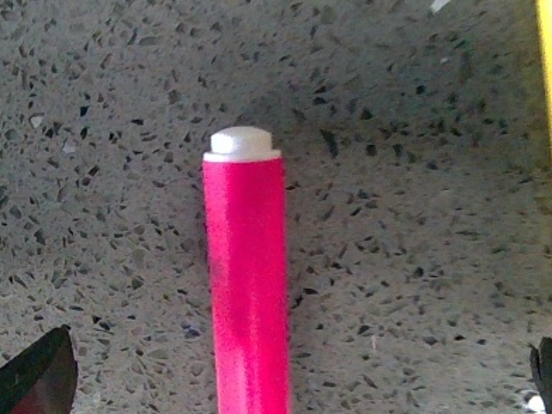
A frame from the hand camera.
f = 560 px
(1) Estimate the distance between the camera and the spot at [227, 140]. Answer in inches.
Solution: 4.3 inches
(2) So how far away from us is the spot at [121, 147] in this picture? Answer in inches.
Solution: 4.7 inches
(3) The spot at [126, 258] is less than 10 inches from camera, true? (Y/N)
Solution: Y
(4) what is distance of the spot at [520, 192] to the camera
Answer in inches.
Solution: 4.5 inches
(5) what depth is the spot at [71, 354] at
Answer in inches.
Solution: 3.9 inches
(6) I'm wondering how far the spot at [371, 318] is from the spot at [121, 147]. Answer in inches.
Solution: 2.6 inches
